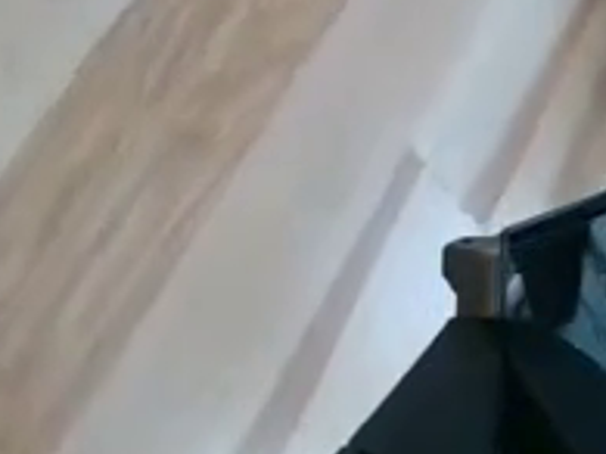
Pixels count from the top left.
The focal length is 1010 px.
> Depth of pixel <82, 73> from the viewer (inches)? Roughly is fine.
About 9 in from the camera.
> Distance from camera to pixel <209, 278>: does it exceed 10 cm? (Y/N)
Y
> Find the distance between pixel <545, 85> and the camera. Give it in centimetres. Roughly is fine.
Estimated at 32 cm.
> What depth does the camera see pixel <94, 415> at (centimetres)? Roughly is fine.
It's about 23 cm away.
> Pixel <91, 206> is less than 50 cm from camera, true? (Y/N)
Y
